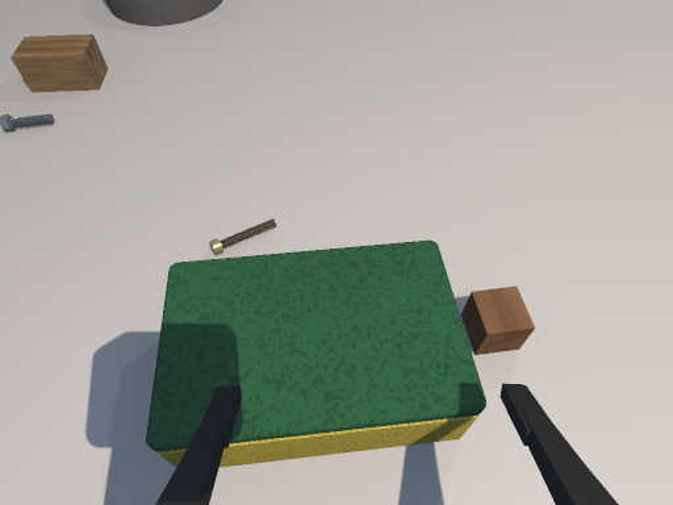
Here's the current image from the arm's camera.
Query: i need the depth for the block at (497, 320)
(in metres)
Result: 0.185 meters.
Query: Report the depth difference of the surface at (632, 345) with respect to the surface at (410, 438). (in metres)
Result: 0.035 meters.
Query: Which is further into the scene, the surface at (126, 21) or the sponge at (314, 353)?
Result: The surface at (126, 21).
